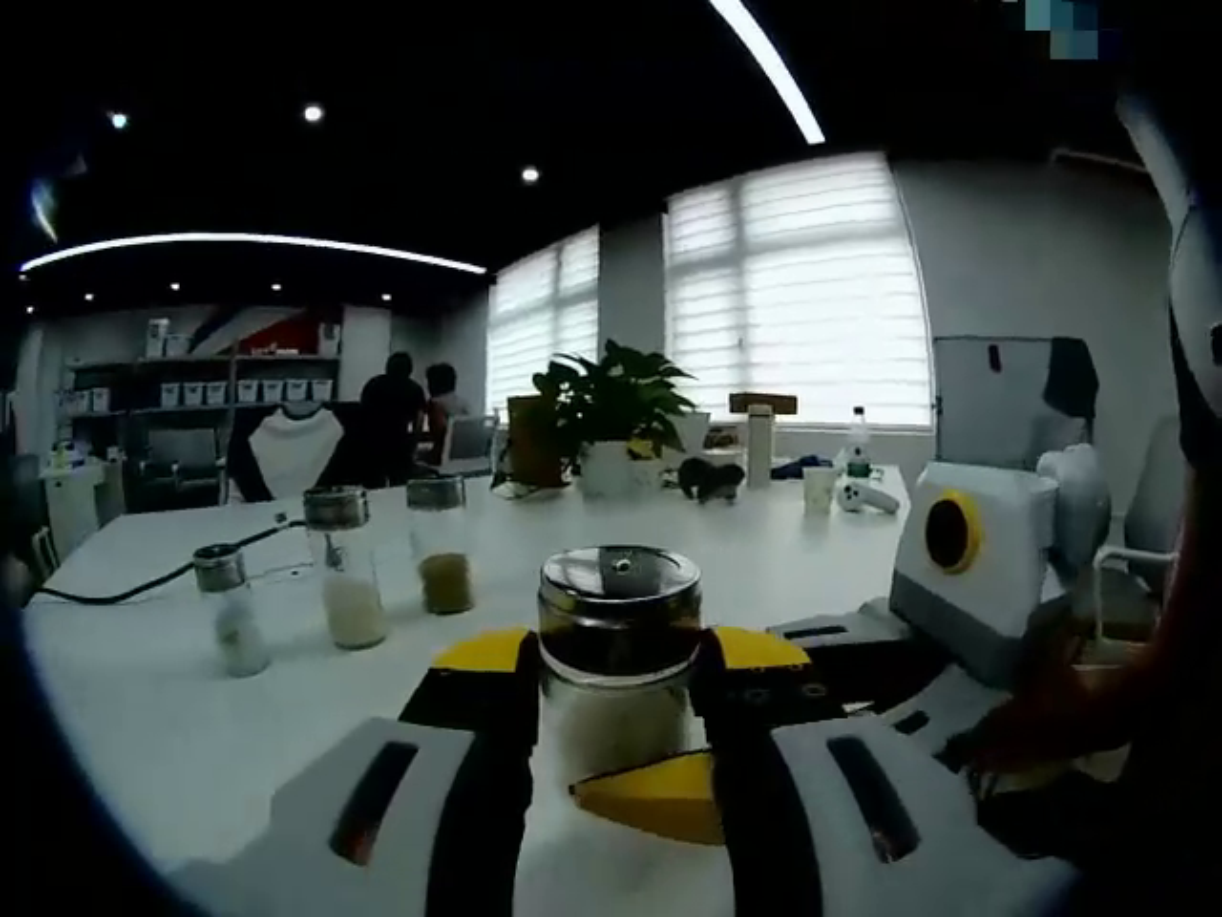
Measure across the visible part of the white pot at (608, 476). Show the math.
Actual span: about 12.0 cm
Edge pixels: (581, 469), (632, 469)
Span in the image = 632 - 581 = 51 px
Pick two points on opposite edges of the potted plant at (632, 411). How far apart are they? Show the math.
Actual span: about 30.6 cm
Edge pixels: (554, 439), (678, 395)
Span in the image = sqrt((678 - 554)^2 + (439 - 395)^2) = 132 px
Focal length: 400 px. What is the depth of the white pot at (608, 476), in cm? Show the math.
Distance = focal length * actual span / span in the image = 400 * 12.0 / 51 = 94.1 cm
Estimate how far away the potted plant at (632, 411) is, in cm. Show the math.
Distance = focal length * actual span / span in the image = 400 * 30.6 / 132 = 92.7 cm
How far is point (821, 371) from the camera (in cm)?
205.1
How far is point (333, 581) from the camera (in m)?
0.23
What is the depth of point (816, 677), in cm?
7.0
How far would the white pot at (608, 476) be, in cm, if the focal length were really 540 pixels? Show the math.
Distance = focal length * actual span / span in the image = 540 * 12.0 / 51 = 127.1 cm
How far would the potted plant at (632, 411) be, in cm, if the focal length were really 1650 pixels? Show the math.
Distance = focal length * actual span / span in the image = 1650 * 30.6 / 132 = 382.5 cm
